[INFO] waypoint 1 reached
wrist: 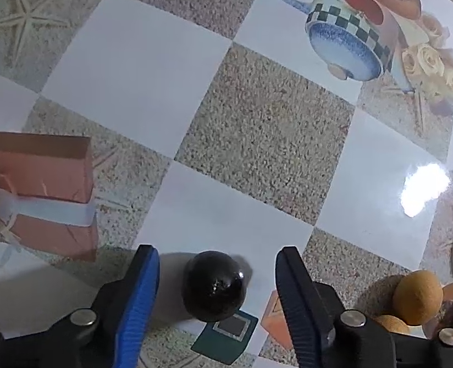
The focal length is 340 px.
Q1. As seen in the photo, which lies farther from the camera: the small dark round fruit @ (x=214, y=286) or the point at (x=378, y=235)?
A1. the point at (x=378, y=235)

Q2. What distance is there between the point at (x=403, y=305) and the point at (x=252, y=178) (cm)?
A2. 9.0 cm

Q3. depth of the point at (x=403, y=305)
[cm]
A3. 13.1 cm

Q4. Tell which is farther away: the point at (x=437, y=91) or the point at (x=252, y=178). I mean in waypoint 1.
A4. the point at (x=437, y=91)

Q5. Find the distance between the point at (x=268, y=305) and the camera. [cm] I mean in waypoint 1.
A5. 13.5 cm

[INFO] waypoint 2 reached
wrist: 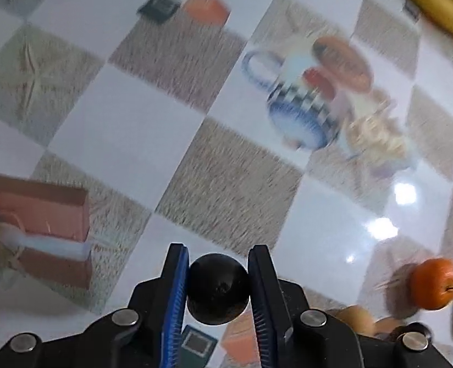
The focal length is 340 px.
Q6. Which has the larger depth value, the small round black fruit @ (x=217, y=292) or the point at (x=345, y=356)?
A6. the small round black fruit @ (x=217, y=292)

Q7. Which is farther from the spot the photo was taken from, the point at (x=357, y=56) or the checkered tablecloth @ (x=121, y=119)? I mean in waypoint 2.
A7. the point at (x=357, y=56)

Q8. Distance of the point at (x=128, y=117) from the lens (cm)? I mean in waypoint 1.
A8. 13.2 cm

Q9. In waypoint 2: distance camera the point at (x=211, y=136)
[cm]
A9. 18.4 cm

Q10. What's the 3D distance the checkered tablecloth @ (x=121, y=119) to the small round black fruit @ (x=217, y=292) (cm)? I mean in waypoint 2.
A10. 10.8 cm

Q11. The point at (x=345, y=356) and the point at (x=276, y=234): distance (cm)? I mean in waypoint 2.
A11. 12.0 cm

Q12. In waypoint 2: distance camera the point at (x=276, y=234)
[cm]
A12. 18.3 cm

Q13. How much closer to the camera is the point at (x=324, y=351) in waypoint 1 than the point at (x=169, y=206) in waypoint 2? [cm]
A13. 10.0 cm

